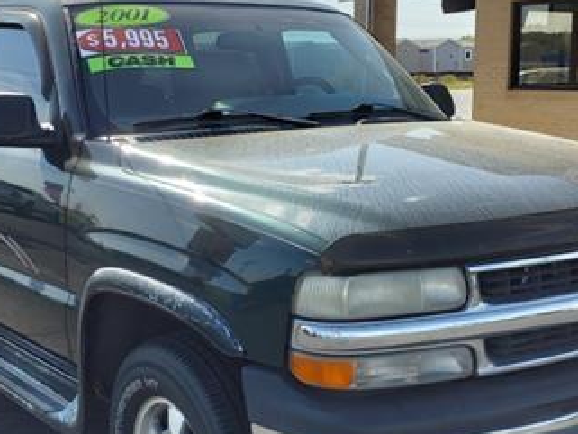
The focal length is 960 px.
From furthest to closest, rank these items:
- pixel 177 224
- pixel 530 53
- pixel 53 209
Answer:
pixel 530 53 > pixel 53 209 > pixel 177 224

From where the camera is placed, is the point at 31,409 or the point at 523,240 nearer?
the point at 523,240

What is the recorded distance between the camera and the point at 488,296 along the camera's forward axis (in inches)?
99.7

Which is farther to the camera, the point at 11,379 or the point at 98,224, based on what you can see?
the point at 11,379

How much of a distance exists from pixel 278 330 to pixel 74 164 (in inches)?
49.3

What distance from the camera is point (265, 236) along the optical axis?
253 centimetres

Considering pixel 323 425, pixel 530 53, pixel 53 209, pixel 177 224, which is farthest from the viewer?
pixel 530 53

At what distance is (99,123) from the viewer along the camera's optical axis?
345 centimetres

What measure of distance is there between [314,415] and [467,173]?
95cm

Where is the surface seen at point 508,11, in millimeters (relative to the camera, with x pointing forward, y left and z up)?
(14443, -3316, 3096)

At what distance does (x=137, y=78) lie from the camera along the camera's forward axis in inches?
142

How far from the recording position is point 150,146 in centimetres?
328

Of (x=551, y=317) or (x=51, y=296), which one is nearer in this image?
(x=551, y=317)

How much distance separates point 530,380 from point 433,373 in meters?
0.30

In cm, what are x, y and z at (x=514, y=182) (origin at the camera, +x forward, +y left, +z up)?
(285, -67, 10)

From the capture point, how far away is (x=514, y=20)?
14455mm

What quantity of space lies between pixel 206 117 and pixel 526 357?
1.58 metres

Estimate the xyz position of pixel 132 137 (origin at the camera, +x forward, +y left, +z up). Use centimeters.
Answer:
(340, 55, 28)

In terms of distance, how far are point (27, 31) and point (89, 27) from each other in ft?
1.12

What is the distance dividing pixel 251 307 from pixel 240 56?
1.63 meters

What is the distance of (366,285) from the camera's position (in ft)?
7.91

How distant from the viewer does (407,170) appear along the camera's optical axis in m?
2.94

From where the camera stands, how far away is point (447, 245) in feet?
8.06
